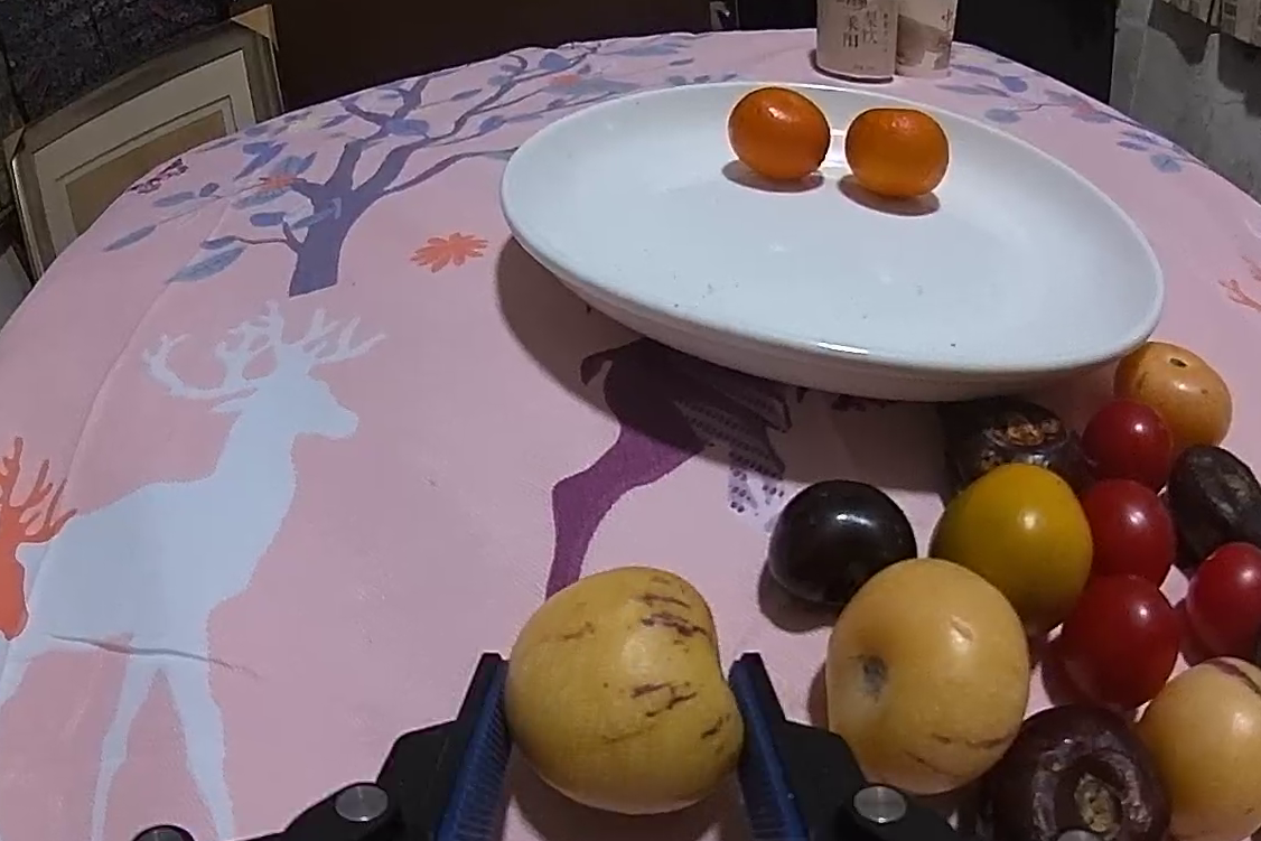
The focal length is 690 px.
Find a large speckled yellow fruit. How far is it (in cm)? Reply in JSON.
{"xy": [618, 704], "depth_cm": 9.0}
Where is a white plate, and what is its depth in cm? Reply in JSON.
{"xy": [1010, 280], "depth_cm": 22.5}
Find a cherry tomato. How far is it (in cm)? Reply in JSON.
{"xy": [1122, 634], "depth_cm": 11.1}
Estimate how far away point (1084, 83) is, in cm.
113.0
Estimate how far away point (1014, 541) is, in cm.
12.0
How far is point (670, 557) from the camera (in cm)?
16.2
